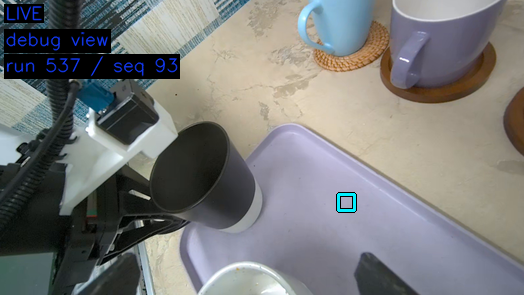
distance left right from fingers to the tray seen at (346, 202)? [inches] 4.2 inches right
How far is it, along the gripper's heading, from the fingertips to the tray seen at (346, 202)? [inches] 4.9 inches
